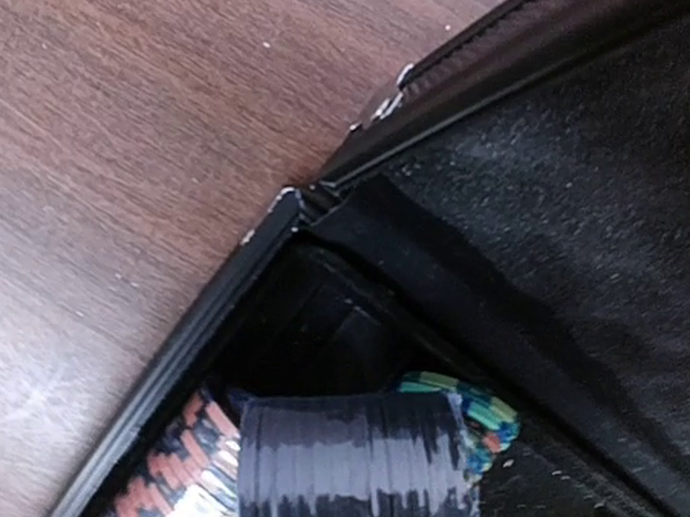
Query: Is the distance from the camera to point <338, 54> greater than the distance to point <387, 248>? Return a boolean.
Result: true
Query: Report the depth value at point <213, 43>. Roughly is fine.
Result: 133 millimeters
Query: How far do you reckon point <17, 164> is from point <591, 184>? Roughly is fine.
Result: 142 millimeters
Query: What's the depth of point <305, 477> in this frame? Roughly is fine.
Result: 68 millimeters
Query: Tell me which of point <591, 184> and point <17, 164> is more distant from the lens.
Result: point <17, 164>
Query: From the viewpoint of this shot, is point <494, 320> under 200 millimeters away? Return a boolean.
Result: true
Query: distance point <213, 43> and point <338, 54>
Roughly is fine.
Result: 36 millimeters
